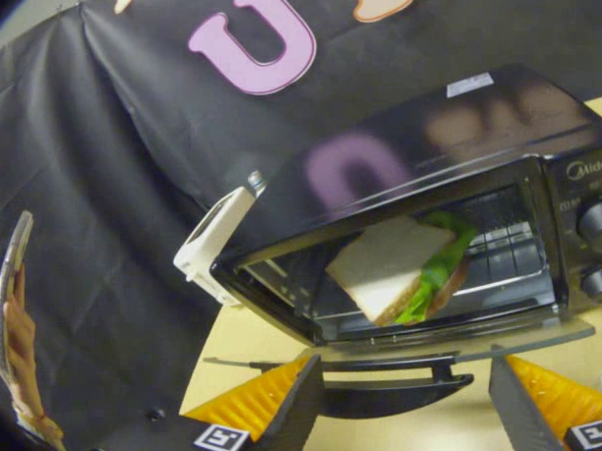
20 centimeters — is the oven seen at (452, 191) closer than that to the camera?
Yes.
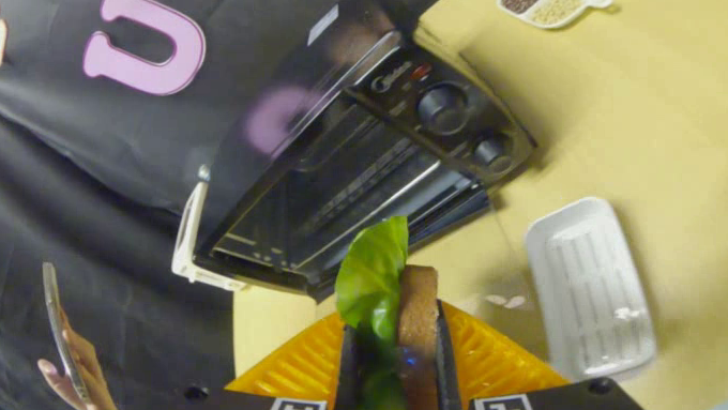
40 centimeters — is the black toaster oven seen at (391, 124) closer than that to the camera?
Yes.
